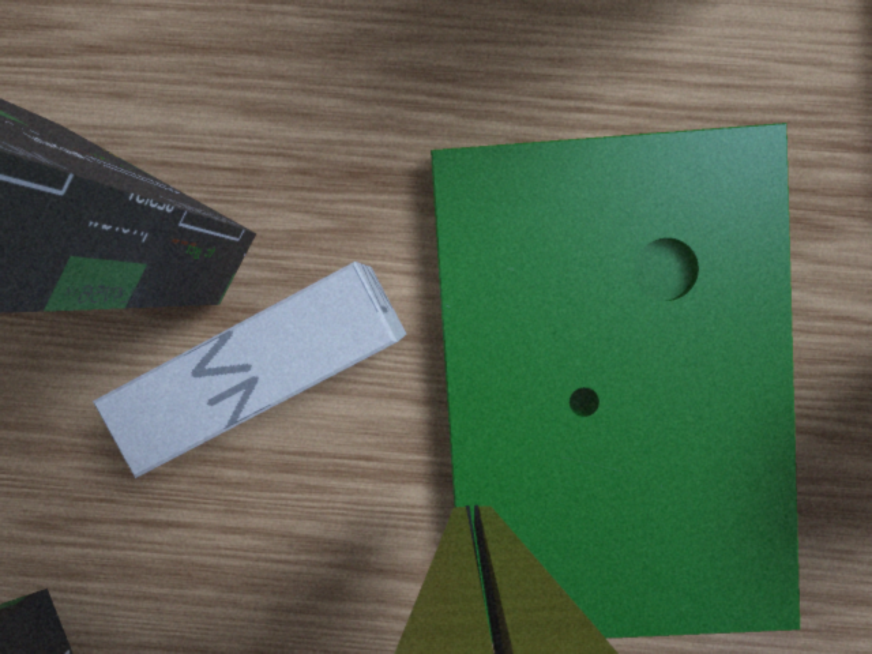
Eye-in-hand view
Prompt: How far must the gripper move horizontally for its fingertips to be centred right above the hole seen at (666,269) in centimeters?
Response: about 6.8 cm

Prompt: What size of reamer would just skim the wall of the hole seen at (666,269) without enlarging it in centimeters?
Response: about 1.5 cm

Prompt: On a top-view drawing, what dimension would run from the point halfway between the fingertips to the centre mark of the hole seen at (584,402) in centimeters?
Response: about 3.3 cm

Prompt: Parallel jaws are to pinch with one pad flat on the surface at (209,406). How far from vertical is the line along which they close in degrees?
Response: about 0°

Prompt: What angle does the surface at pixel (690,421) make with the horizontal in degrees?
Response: about 0°

